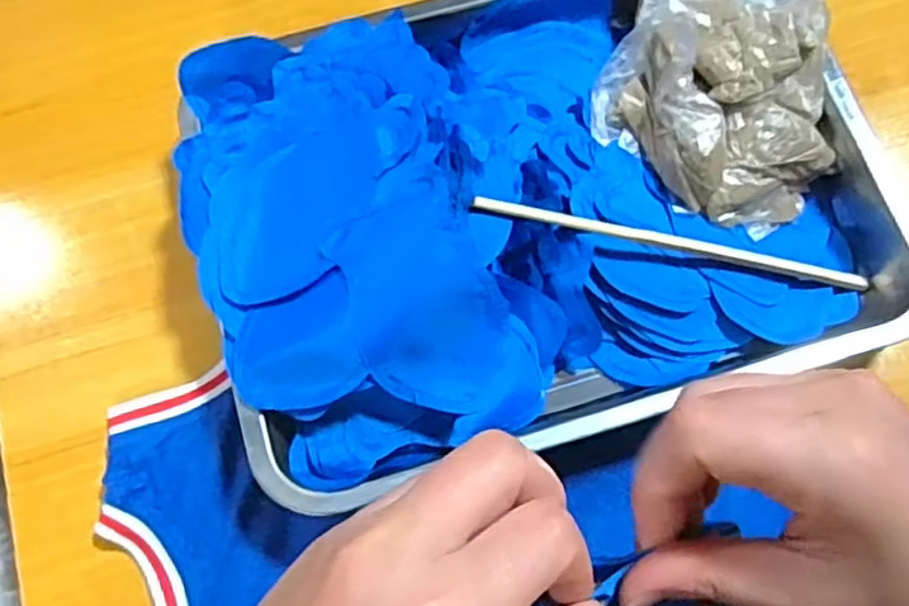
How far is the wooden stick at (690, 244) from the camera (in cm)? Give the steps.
Opposite edges: (470, 202), (870, 286)
Real size ≈ 21.1 cm
Size in the image = √((870 − 470)² + (286 − 202)²) = 409 px
Focal length ≈ 770 px
Distance = focal length × real size / size in the image = 770 × 21.1 / 409 = 39.7 cm
